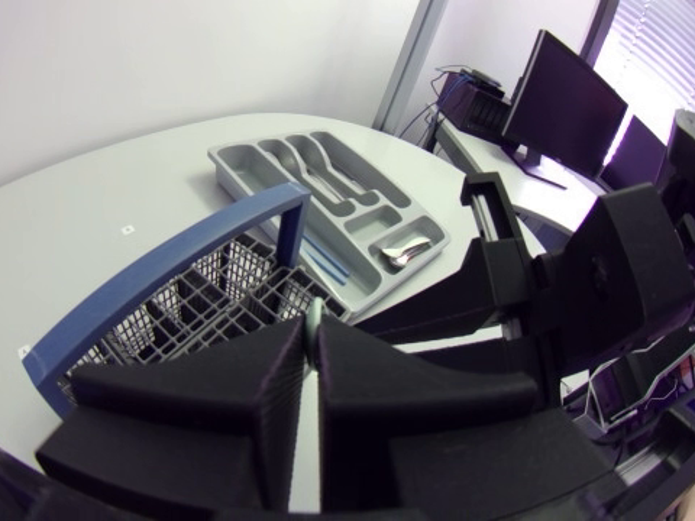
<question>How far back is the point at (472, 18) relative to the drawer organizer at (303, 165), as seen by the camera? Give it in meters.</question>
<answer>0.695 metres</answer>
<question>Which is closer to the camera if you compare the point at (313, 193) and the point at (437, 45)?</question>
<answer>The point at (313, 193)</answer>
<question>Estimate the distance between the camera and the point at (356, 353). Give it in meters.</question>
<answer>0.067 metres</answer>
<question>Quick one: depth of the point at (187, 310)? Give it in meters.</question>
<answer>0.229 metres</answer>
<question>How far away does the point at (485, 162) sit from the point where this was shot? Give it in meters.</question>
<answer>1.048 metres</answer>
